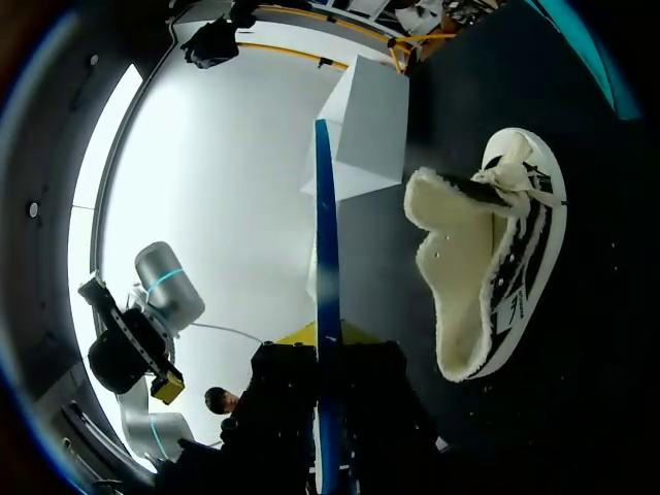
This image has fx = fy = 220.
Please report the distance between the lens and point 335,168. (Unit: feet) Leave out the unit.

1.3

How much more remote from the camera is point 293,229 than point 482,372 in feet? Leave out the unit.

4.5

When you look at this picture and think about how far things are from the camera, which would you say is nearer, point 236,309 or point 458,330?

point 458,330

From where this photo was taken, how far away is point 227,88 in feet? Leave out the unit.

4.2

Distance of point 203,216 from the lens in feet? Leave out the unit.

4.4

